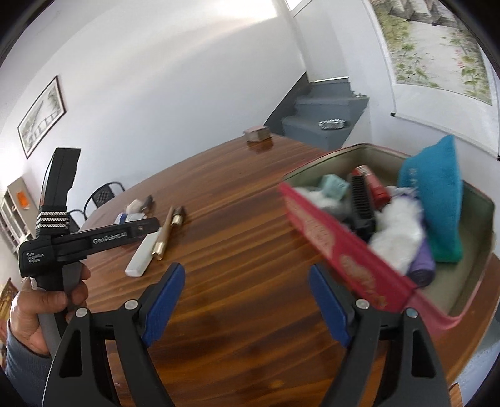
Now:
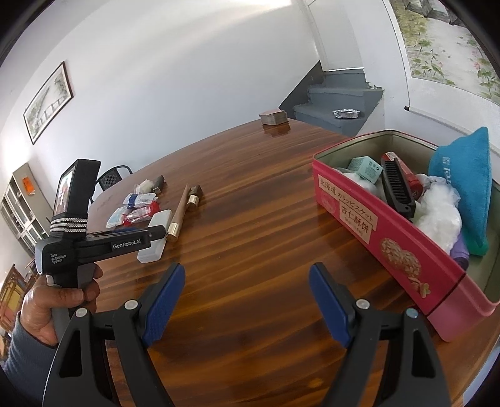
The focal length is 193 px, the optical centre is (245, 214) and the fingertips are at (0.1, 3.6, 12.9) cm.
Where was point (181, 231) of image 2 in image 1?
[167, 249]
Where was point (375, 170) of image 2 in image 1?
[340, 187]
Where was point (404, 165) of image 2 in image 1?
[373, 178]
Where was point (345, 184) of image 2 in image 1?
[306, 205]
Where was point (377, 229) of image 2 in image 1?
[335, 245]
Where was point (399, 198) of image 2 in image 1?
[361, 214]
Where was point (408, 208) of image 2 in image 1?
[368, 223]
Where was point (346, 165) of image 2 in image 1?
[317, 182]
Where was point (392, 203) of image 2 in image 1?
[353, 219]
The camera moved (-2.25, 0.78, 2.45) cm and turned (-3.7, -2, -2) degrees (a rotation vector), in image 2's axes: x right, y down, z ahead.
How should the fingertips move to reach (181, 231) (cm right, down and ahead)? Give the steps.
In image 1: (167, 249)
Lens distortion: small
Corrected for the turn = (167, 249) rotated by (3.7, 2, 2) degrees = (174, 233)
Parallax in x = 174 - 181 = -7 px, too small to triangulate
Estimated depth: about 27.5 cm
Right of the camera: about -9.5 cm
Down from the camera: about 2.5 cm
Offset = (right, down, depth) - fingertips = (-9.5, 2.5, 27.5) - (0.1, 3.6, 12.9) = (-9.6, -1.1, 14.6) cm
Would the fingertips close on that exact spot? no
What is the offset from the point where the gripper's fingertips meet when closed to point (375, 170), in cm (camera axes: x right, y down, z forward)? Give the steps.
In image 1: (340, 187)
Lens distortion: too large to triangulate
Estimated depth: about 16.9 cm
Right of the camera: about 13.9 cm
Down from the camera: about -4.7 cm
Offset = (right, down, depth) - fingertips = (13.9, -4.7, 16.9) - (0.1, 3.6, 12.9) = (13.8, -8.3, 4.0) cm
Would the fingertips close on that exact spot? no
